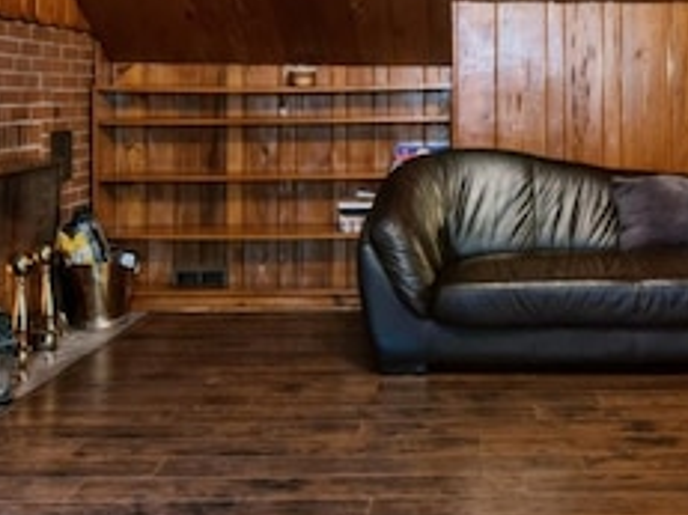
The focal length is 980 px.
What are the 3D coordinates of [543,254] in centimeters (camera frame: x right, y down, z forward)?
(90, -1, 439)

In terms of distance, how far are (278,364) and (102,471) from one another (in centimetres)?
124

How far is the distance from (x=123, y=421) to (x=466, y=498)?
1.34 m

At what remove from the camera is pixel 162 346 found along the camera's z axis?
15.2 feet

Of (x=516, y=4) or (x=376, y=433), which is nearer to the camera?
(x=376, y=433)

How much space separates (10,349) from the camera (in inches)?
149

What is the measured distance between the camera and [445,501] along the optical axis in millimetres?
2695

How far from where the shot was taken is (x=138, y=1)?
4945mm

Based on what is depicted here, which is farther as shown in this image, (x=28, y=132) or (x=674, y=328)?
(x=28, y=132)

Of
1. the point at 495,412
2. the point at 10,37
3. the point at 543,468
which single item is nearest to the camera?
the point at 543,468

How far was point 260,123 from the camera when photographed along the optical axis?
5.37 m

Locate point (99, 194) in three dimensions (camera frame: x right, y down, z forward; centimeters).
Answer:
(-127, -36, 555)

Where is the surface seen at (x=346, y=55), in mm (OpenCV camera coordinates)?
(22, -1097, 5275)

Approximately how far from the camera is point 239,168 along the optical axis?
5500 mm

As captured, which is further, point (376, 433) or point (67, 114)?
point (67, 114)

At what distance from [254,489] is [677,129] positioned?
3032 mm

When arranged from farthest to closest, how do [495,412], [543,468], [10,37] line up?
[10,37]
[495,412]
[543,468]

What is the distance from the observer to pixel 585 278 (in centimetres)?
385

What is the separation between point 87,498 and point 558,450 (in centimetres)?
132

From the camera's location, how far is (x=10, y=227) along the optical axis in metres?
4.48

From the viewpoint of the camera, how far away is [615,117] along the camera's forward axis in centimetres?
486

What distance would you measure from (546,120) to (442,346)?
5.08 ft

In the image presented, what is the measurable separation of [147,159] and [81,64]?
64 cm
